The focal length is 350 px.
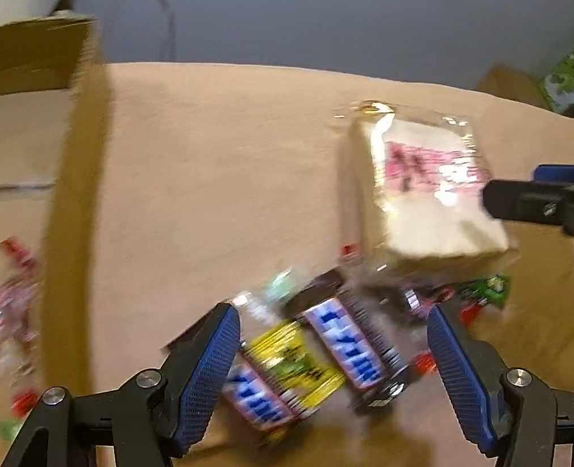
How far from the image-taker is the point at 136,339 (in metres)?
0.167

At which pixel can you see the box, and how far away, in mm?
[79, 191], 155 mm

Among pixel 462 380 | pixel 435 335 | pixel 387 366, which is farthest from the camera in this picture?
pixel 387 366

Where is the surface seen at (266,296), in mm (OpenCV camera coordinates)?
(-11, 33, 186)

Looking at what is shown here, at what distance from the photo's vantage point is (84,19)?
5.78 inches

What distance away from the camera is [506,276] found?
0.218m

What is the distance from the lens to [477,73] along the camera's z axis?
0.734 metres

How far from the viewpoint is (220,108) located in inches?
8.51

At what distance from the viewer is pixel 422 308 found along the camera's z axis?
174mm

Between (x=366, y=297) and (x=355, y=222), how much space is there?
46 mm

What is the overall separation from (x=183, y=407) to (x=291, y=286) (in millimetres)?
119

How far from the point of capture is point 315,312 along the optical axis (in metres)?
0.173

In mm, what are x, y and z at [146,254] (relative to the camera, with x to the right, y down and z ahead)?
(-77, 12, 181)

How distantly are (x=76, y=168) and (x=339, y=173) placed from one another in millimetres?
154

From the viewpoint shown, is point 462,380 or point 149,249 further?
point 149,249

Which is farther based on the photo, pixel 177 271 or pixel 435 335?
pixel 177 271

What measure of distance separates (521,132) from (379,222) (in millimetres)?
235

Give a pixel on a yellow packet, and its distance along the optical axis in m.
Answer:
(293, 366), 0.171 m

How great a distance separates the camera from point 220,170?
203 mm
